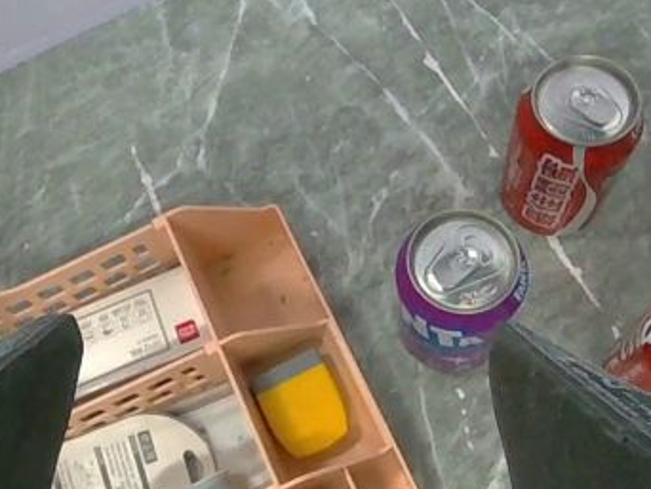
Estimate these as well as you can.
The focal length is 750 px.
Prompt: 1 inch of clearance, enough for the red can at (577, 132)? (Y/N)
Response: N.

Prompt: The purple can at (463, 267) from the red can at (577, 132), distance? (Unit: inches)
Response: Roughly 3.7 inches.

